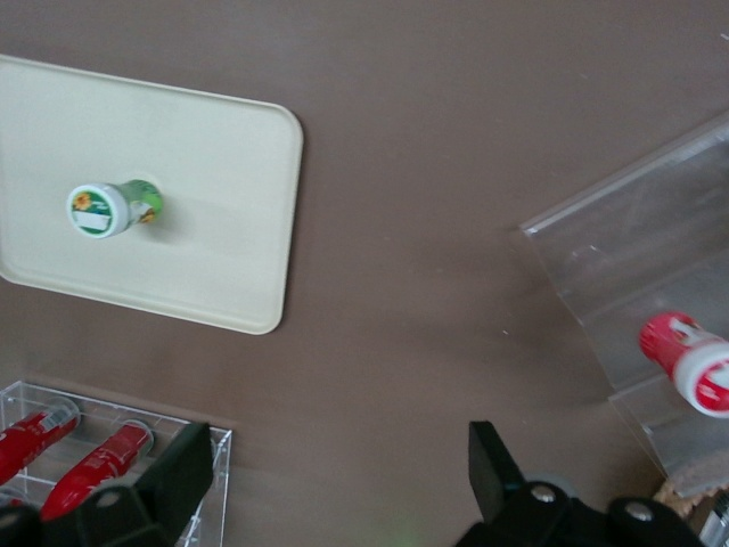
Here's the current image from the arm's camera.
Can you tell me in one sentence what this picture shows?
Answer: A black gripper is above a brown surface with a green and white container on a pale tray, a red and white container on a clear plastic stand, and red bottles in a clear bin.
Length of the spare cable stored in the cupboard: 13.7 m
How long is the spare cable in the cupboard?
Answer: The spare cable in the cupboard is 13.7 m long.
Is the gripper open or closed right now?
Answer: It's open
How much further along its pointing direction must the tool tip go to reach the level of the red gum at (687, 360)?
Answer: I'd say 7 inches.
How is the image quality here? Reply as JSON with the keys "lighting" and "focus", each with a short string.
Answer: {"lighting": "dim but even", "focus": "slightly soft"}
